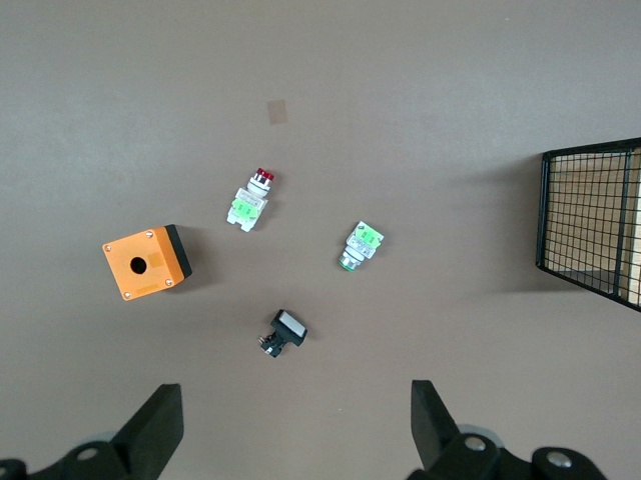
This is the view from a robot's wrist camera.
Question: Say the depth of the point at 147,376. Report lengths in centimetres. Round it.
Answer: 58cm

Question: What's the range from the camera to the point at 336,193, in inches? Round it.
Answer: 21in

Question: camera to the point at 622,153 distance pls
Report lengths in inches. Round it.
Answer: 16in

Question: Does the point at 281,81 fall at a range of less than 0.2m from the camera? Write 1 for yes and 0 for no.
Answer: 0

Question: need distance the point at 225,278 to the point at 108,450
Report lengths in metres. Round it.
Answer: 0.45m

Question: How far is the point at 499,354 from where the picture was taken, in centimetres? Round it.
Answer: 56cm

